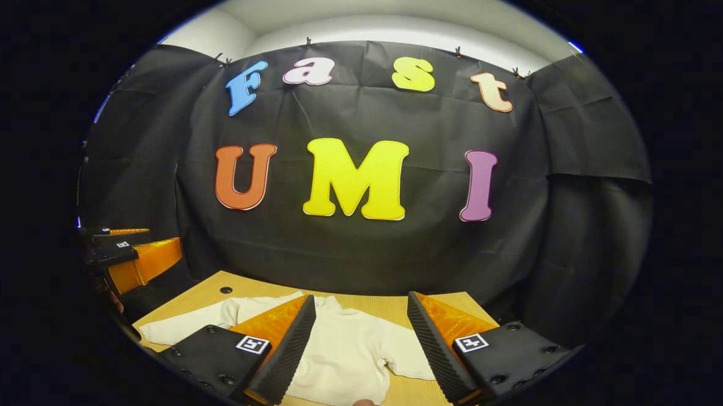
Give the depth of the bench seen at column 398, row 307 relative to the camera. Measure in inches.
24.0

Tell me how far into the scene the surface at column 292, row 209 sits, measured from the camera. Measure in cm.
73.3

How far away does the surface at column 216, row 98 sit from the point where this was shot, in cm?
69.7

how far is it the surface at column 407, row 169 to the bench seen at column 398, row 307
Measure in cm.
57.9

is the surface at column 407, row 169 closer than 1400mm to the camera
yes

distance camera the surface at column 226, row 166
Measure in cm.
72.6

